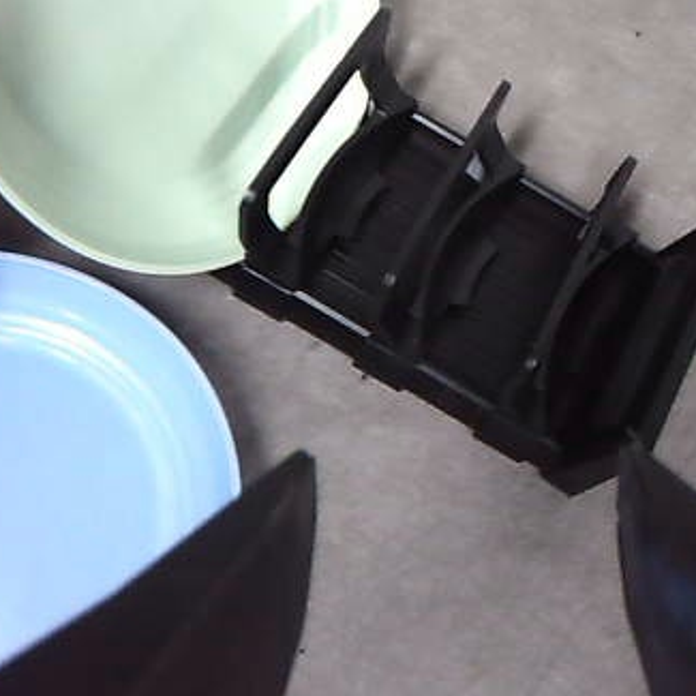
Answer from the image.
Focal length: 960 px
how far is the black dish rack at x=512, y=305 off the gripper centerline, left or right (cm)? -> 2 cm right, roughly.
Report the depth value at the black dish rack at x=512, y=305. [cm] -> The camera is 43 cm from the black dish rack at x=512, y=305.
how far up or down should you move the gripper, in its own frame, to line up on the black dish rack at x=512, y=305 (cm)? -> The up/down move of the end effector in its own frame that lines it up with the black dish rack at x=512, y=305 is 10 cm down.
